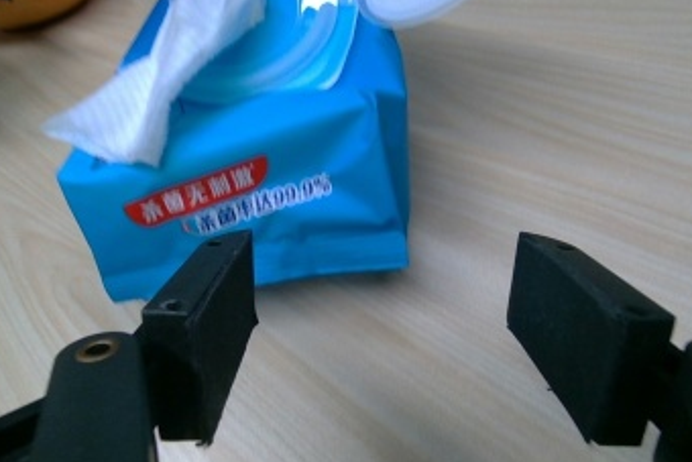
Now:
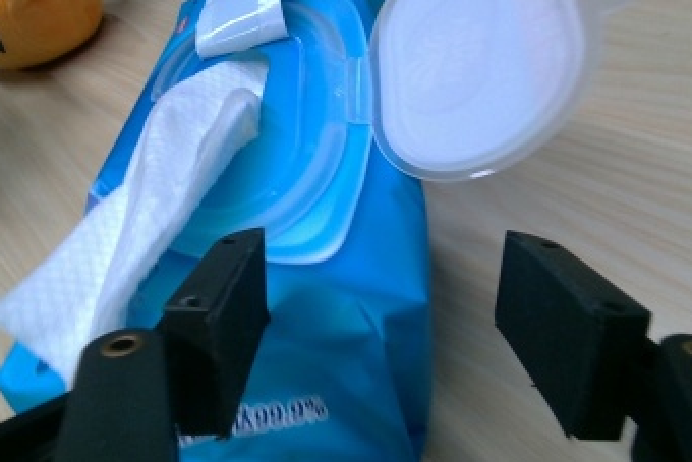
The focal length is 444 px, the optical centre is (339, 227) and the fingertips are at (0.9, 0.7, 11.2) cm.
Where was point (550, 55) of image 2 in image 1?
out of view
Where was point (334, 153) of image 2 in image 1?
[328, 23]
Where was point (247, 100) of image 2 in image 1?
out of view
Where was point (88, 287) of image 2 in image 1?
[133, 108]
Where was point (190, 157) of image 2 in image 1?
[211, 24]
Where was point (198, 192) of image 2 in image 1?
[217, 47]
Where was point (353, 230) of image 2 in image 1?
[348, 67]
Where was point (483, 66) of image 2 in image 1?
out of view
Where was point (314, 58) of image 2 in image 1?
out of view
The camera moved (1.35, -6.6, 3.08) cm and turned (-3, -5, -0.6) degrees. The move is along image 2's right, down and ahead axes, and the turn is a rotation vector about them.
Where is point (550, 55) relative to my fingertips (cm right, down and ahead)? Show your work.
Match in image 1: out of view, so can't triangulate
Depth ≈ 10.2 cm
Right of the camera = (x − centre x) × depth ÷ focal length = (550 − 339) × 10.2 ÷ 444 = 4.8 cm
Down from the camera = (y − centre y) × depth ÷ focal length = (55 − 227) × 10.2 ÷ 444 = -4.0 cm
From the fingertips = (right, down, depth) − fingertips = (4.8, -4.0, 10.2) − (0.9, 0.7, 11.2) = (3.9, -4.7, -1.0) cm
Between the fingers? no
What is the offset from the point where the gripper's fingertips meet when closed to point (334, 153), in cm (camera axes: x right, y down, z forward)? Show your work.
Match in image 1: (328, 23)
Lens distortion: small
With the camera's turn undone = (328, 23) rotated by (3, 5, 0.6) degrees = (369, -6)
Parallax in y = -6 − 153 = -159 px
Pixels from centre = -6 − 227 = -233 px
Depth = (focal length × move down − pixels from centre × move ahead) ÷ parallax = (444 × (-6.6) − (-233) × 3.08) ÷ (-159) = (-2930.4 − (-717.64)) ÷ (-159) = -2212.76 ÷ (-159) = 13.9 cm
Right of the camera = (x − centre x) × depth ÷ focal length = (334 − 339) × 13.9 ÷ 444 = -0.2 cm
Down from the camera = (y − centre y) × depth ÷ focal length = (153 − 227) × 13.9 ÷ 444 = -2.3 cm
From the fingertips = (right, down, depth) − fingertips = (-0.2, -2.3, 13.9) − (0.9, 0.7, 11.2) = (-1.1, -3.0, 2.7) cm
Between the fingers? no
